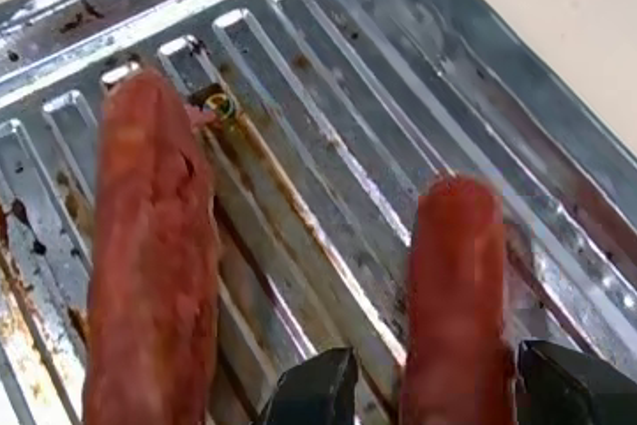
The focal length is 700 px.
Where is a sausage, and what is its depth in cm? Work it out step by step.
Position in the image: (154, 286)
Opposite edges: (88, 364), (213, 371)
Apparent span = sqrt((213 - 88)^2 + (371 - 364)^2) = 125 px
True span ≈ 1.8 cm
Distance from the camera = focal length * true span / apparent span = 700 * 1.8 / 125 = 10.1 cm
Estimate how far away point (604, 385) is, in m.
0.083
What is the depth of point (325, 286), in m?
0.125
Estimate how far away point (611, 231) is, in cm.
12.1
